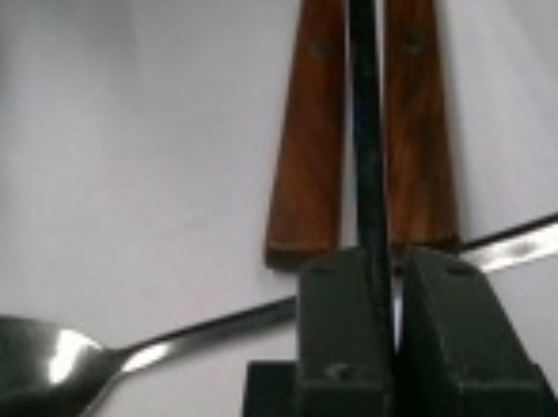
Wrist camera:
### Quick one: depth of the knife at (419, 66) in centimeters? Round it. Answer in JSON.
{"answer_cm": 20}

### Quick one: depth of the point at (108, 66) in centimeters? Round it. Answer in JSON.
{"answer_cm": 23}

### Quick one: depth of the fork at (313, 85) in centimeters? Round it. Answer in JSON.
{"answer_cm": 20}

